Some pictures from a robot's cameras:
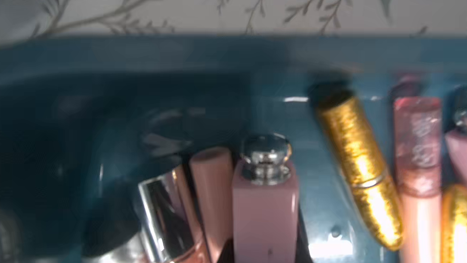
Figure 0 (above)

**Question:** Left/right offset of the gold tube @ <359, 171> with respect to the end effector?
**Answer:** 40 mm right.

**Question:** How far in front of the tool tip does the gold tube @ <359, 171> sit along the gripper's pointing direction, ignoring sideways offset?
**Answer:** ~15 mm.

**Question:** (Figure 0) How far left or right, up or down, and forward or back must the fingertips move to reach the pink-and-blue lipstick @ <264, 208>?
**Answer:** 1 mm right, then 33 mm up, then 11 mm back.

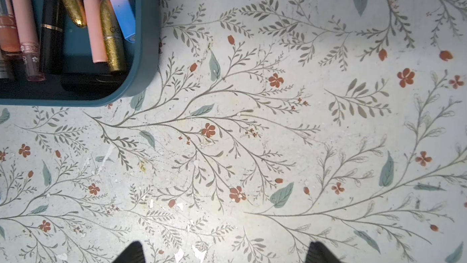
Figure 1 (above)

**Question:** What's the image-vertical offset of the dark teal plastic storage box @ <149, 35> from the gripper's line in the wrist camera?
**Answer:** 65 mm up.

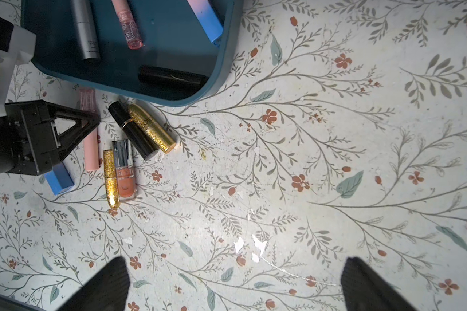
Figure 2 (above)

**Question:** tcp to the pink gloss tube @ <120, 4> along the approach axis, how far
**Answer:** ~257 mm.

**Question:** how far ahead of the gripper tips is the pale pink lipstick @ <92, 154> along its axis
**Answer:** ~217 mm.

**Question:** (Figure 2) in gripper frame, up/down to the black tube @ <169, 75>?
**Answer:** 18 mm up.

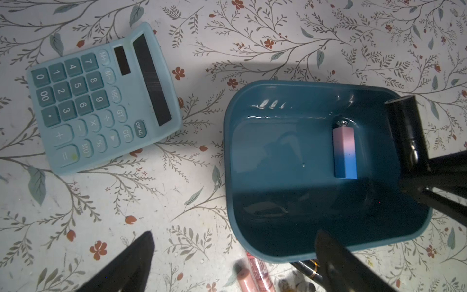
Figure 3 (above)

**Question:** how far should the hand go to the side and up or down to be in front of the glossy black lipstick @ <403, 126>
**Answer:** 147 mm right, then 38 mm up.

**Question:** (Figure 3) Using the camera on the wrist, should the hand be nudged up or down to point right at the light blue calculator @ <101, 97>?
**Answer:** Up.

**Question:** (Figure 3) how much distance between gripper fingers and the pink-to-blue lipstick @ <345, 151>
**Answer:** ~204 mm.

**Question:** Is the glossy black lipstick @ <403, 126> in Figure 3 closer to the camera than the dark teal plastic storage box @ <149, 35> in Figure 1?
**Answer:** Yes.

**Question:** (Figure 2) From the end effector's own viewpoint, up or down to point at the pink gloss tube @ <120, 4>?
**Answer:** Up.

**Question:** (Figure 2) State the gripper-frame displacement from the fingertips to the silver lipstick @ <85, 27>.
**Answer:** 190 mm left, then 60 mm up, then 257 mm forward.

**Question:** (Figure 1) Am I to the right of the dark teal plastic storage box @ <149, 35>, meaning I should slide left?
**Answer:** Yes.

